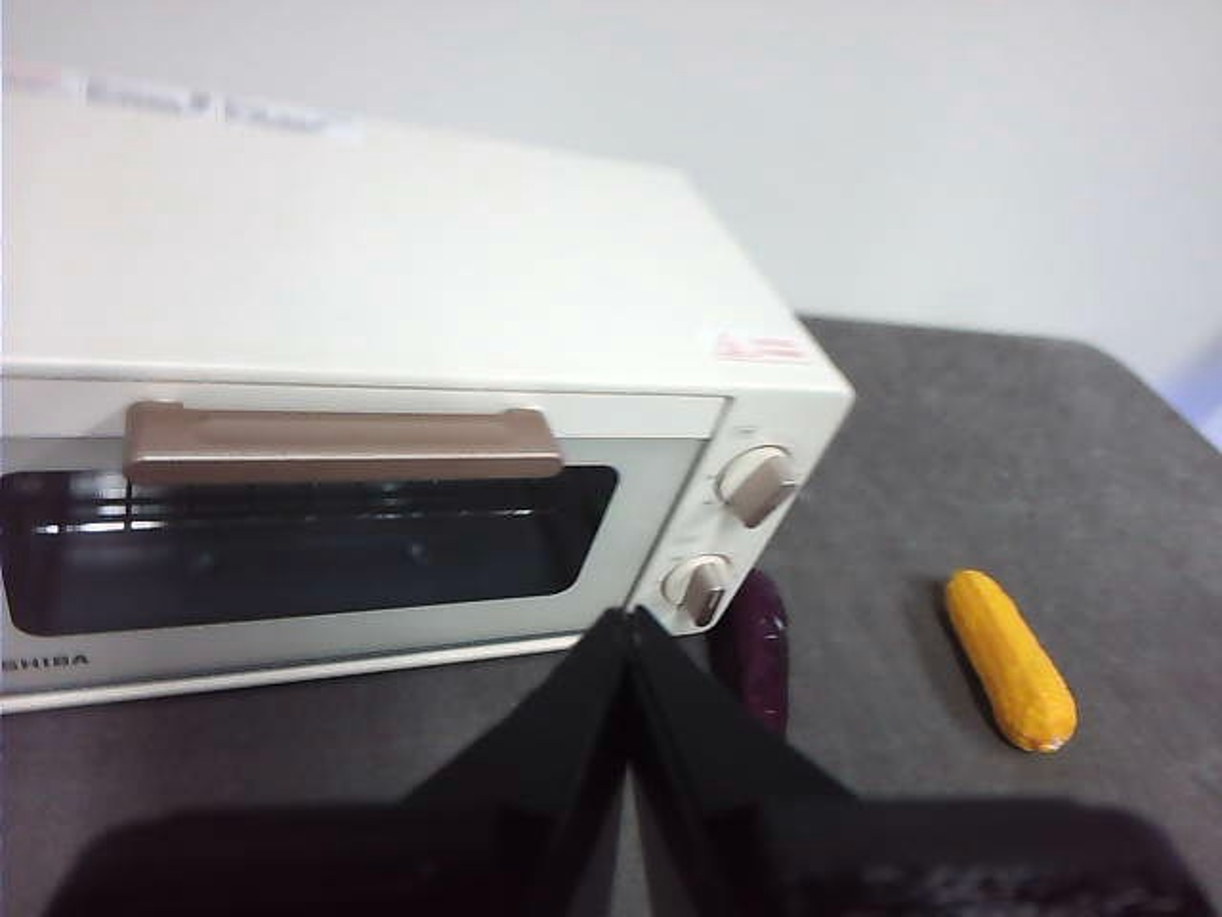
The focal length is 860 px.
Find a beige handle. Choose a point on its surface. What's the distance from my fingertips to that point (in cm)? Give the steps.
Where the fingertips would meet: at (632, 668), depth ≈ 12.3 cm
Beige handle: at (176, 444), depth ≈ 25.7 cm
Ahead = object depth - fingertip depth = 25.7 - 12.3 = 13.4 cm
Right of the fingertips ≈ -13.3 cm
Down from the fingertips ≈ -3.4 cm
Total distance = √(ahead² + right² + down²) = √(13.4² + (-13.3)² + (-3.4)²) = 19.2 cm
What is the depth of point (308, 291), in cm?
30.5
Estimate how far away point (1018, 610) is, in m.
0.626
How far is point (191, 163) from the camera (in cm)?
34.5
